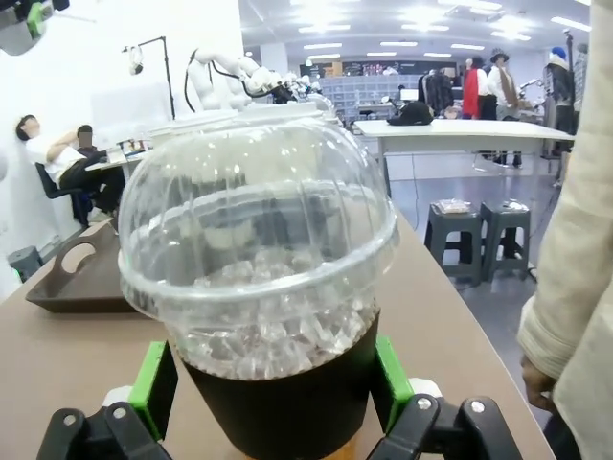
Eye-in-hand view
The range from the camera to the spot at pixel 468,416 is eight centimetres.
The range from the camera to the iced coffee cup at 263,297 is seven centimetres.
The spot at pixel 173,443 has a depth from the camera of eighteen centimetres.
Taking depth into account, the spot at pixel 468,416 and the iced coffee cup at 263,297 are six centimetres apart.
